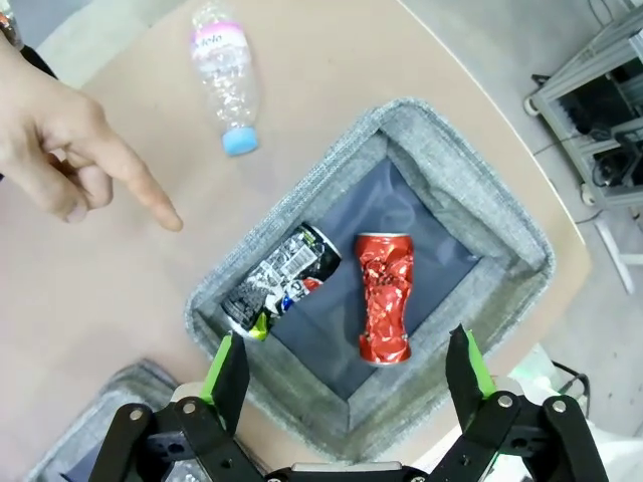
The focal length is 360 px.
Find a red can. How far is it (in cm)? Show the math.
Pixel: (385, 253)
Edge pixels: (384, 233), (384, 365)
Size in pixels = 365 − 233 = 132 px
True size ≈ 12.1 cm
Depth = focal length × true size / size in pixels = 360 × 12.1 / 132 = 33.0 cm
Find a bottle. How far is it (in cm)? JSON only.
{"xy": [222, 59], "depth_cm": 30.9}
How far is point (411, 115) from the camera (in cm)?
30.1
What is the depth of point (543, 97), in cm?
125.0
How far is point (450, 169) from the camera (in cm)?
30.7
